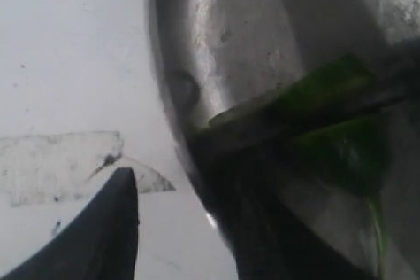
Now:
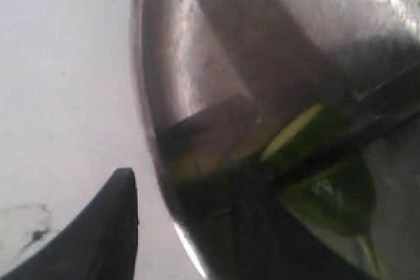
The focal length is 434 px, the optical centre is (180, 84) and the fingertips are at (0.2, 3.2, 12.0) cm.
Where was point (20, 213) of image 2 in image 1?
[95, 137]
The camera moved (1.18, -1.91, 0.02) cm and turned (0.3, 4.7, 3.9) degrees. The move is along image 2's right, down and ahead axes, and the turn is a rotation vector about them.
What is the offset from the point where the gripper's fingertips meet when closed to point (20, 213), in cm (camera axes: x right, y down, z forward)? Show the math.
Match in image 1: (95, 137)
Lens distortion: small
Corrected for the turn = (95, 137) rotated by (-0.3, -4.7, -3.9) degrees = (61, 147)
Shift in y = 147 − 213 = -66 px
Pixels from centre = 147 − 84 = 63 px
Depth = (focal length × move down − pixels from centre × move ahead) / shift = (434 × (-1.91) − 63 × 0.02) / (-66) = (-828.94 − 1.26) / (-66) = -830.2 / (-66) = 12.6 cm
Right of the camera = (x − centre x) × depth / focal length = (20 − 180) × 12.6 / 434 = -4.6 cm
Down from the camera = (y − centre y) × depth / focal length = (213 − 84) × 12.6 / 434 = 3.7 cm
From the fingertips = (right, down, depth) − fingertips = (-4.6, 3.7, 12.6) − (0.2, 3.2, 12.0) = (-4.8, 0.5, 0.6) cm
Would the fingertips close on that exact spot? maybe
